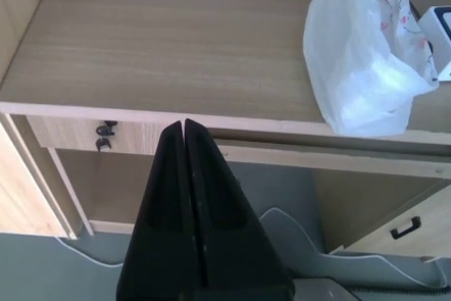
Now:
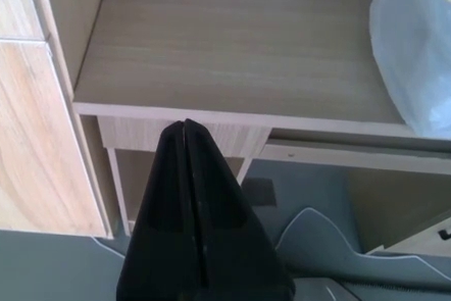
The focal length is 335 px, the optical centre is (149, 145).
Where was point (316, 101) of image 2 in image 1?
[238, 100]
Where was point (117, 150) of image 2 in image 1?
[58, 150]
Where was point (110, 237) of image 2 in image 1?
[73, 237]
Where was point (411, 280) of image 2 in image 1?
[373, 279]
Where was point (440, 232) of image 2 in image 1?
[391, 231]
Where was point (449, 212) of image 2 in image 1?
[398, 211]
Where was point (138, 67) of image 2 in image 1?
[64, 67]
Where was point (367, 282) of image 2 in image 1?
[330, 282]
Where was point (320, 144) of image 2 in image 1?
[252, 143]
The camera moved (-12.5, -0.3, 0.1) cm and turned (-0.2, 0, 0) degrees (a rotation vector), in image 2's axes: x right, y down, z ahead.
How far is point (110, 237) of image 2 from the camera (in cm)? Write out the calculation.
Match in image 1: (73, 237)
Lens distortion: small
Without the rotation = (73, 237) rotated by (0.2, 0, 0) degrees = (73, 236)
Parallax in x = 73 - 110 = -37 px
Pixels from centre = 73 - 149 = -76 px
Depth = (focal length · move right - pixels from centre · move ahead) / parallax = (335 · (-12.5) - (-76) · 0.1) / (-37) = (-4187.5 - (-7.6)) / (-37) = -4179.9 / (-37) = 113.0 cm
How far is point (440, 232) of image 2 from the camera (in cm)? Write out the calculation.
Match in image 1: (391, 231)
Lens distortion: small
Without the rotation = (391, 231) rotated by (0.2, 0, 0) degrees = (391, 230)
Parallax in x = 391 - 440 = -49 px
Pixels from centre = 391 - 149 = 242 px
Depth = (focal length · move right - pixels from centre · move ahead) / parallax = (335 · (-12.5) - 242 · 0.1) / (-49) = (-4187.5 - 24.2) / (-49) = -4211.7 / (-49) = 86.0 cm
